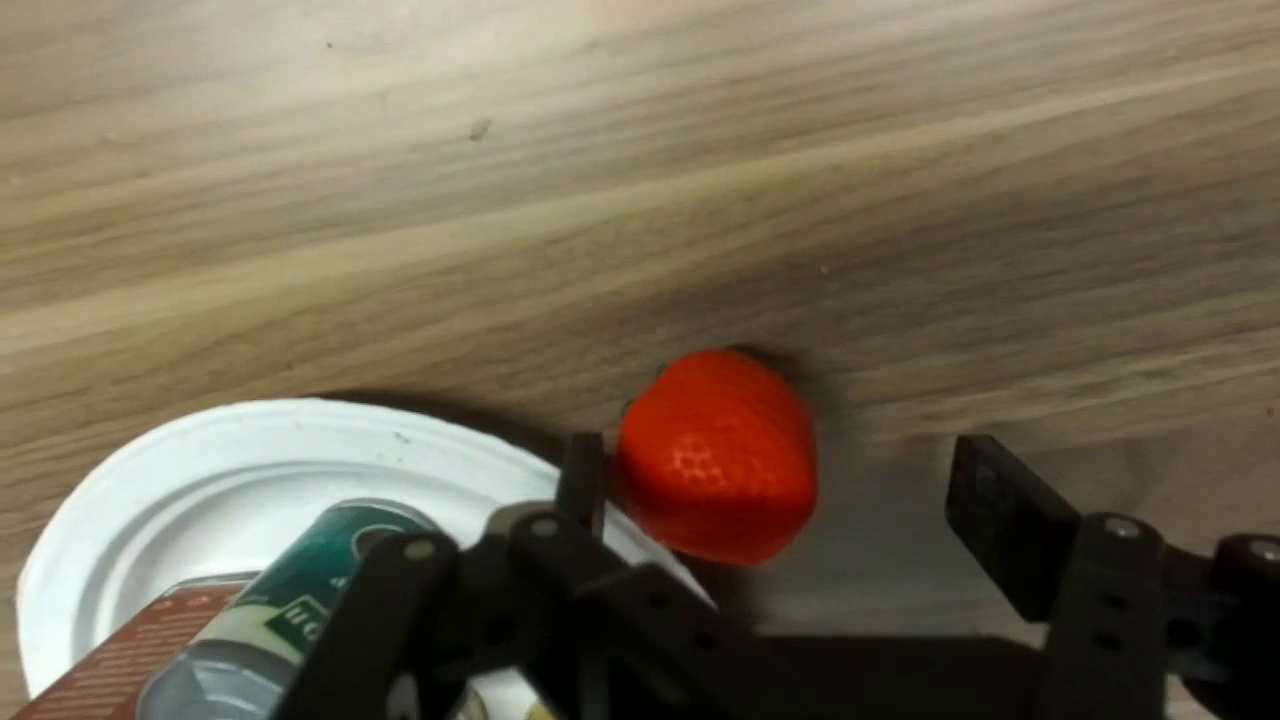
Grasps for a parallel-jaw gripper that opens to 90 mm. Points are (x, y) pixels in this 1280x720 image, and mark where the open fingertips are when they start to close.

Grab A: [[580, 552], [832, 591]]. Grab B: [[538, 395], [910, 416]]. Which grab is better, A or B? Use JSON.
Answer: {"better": "B", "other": "misses"}

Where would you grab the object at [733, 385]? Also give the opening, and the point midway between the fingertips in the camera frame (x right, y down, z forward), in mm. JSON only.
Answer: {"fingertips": [[584, 416], [855, 443]], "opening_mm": 62, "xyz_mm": [17, 15, 168]}

